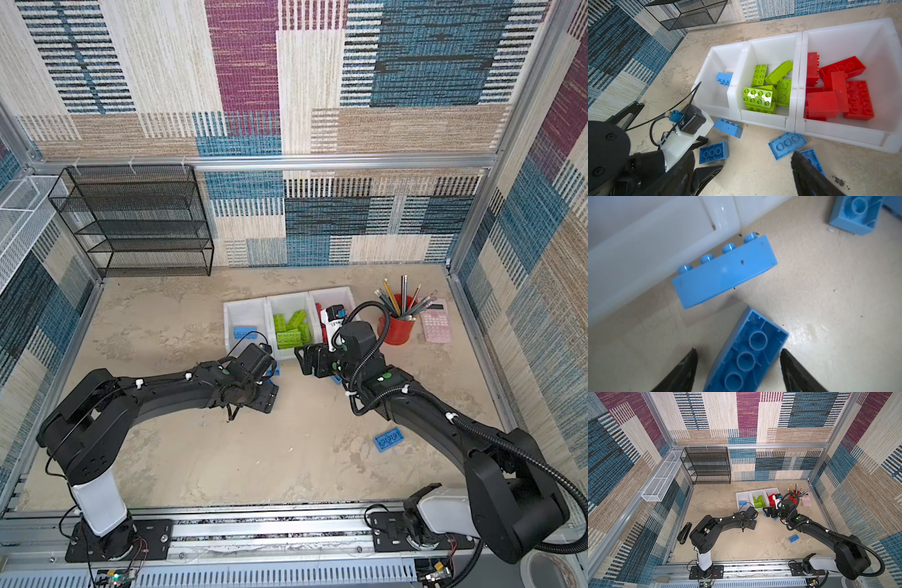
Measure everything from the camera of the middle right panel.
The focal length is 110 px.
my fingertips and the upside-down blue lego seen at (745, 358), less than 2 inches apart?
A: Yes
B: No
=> A
